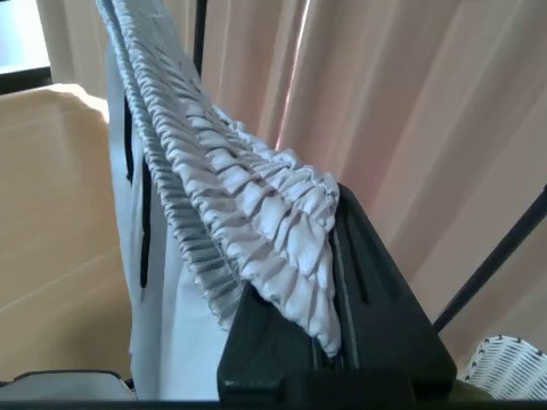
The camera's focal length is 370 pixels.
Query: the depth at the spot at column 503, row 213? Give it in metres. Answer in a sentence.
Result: Measured from the camera, the spot at column 503, row 213 is 0.774 meters away.
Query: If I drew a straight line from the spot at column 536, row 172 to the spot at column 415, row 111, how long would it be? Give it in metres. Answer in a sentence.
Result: The distance separating the spot at column 536, row 172 and the spot at column 415, row 111 is roughly 0.260 meters.
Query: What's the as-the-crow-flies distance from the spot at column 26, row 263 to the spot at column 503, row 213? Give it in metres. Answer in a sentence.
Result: As the crow flies, the spot at column 26, row 263 to the spot at column 503, row 213 is 1.278 meters.
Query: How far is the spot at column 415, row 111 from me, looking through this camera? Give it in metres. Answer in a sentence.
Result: The spot at column 415, row 111 sits 0.764 meters from the camera.
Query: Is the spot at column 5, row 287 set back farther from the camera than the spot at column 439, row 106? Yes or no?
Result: yes
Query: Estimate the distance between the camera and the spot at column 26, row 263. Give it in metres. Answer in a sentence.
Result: From the viewpoint of this photo, the spot at column 26, row 263 is 1.109 meters away.
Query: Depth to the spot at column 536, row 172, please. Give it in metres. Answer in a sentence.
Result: The estimated depth of the spot at column 536, row 172 from the camera is 0.695 meters.
